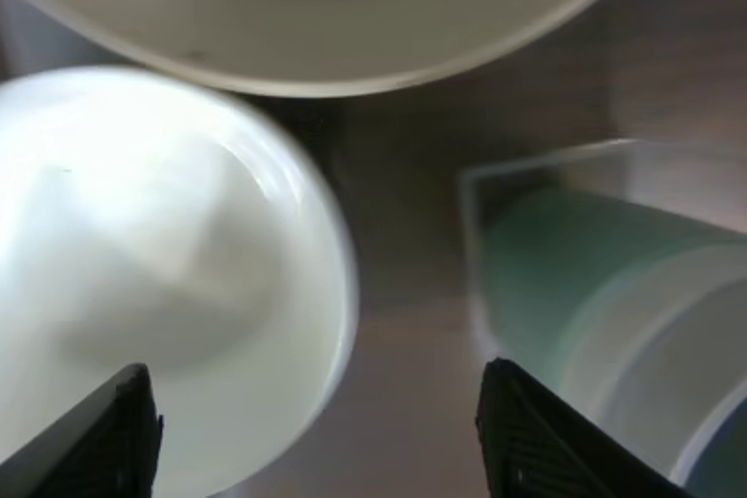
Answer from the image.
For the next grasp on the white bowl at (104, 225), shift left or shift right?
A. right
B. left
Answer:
B
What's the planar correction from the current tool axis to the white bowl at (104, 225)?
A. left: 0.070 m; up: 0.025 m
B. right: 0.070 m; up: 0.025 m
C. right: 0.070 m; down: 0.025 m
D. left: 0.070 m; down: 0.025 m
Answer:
D
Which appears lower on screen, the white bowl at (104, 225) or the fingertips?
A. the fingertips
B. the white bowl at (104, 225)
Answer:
A
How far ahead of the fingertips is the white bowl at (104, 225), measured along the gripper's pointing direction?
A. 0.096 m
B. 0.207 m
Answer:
A
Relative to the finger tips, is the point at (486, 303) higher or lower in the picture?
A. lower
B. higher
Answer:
B
